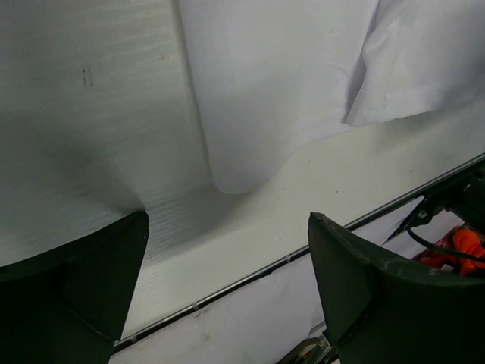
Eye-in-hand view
Question: Give me the direct distance from the metal rail located at 250,277 to the spot at 40,89.
a) 5.9 in
b) 8.8 in
Answer: b

Question: Estimate the distance that separates the spot at 169,152 and the spot at 163,295.
a) 15.2 in
b) 5.0 in
c) 26.4 in
d) 8.7 in
Answer: b

Question: Tell me how far it is between the spot at 368,63 and the spot at 134,274.
a) 4.1 in
b) 2.7 in
c) 6.3 in
Answer: c

Question: How far is the spot at 97,187 located from the spot at 198,257?
a) 3.8 in
b) 2.2 in
c) 6.5 in
Answer: a

Question: Is the spot at 97,187 nearer to the point the photo was taken from than the metal rail located at 250,277?
a) Yes
b) No
Answer: a

